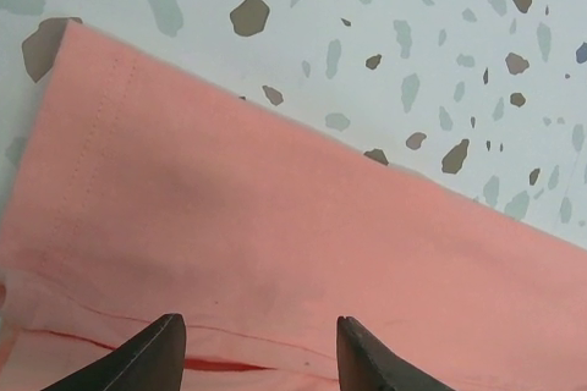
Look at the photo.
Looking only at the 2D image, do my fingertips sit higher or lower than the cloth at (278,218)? Lower.
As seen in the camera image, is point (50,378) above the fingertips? No.
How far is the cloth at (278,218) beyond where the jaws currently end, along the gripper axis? 7.8 cm.
